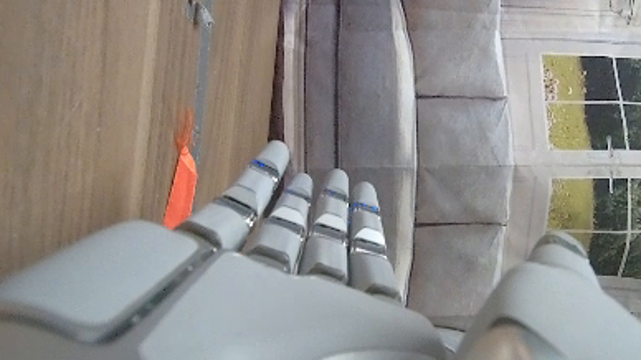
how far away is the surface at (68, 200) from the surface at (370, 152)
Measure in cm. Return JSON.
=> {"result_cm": 41.0}
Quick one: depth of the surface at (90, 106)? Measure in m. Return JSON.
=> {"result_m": 0.209}
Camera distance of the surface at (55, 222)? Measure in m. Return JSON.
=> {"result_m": 0.194}
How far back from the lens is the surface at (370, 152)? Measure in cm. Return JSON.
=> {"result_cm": 55.8}
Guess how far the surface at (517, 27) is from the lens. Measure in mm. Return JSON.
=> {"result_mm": 561}
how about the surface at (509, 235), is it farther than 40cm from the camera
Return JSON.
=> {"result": true}
